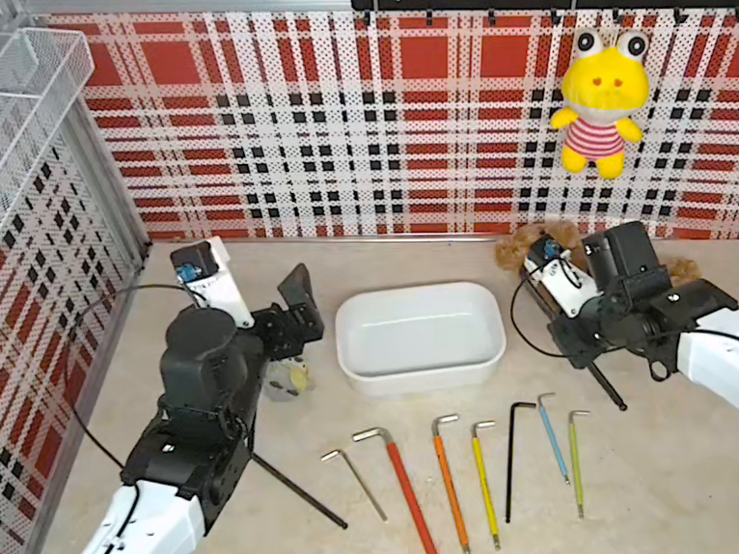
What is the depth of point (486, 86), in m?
1.060
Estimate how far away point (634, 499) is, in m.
0.938
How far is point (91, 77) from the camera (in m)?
0.924
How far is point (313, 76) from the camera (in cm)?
103.7
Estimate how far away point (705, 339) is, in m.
0.597
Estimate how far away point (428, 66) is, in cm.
102.5
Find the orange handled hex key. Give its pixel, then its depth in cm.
(451, 486), 94.3 cm
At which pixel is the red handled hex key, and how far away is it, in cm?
(399, 470), 95.7 cm
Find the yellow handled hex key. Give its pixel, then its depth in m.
(483, 475), 0.955 m
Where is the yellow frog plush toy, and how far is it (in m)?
(604, 82), 0.929 m
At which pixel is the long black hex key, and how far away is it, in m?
(255, 456), 0.977 m
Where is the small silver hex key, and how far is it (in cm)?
(336, 452), 97.7 cm
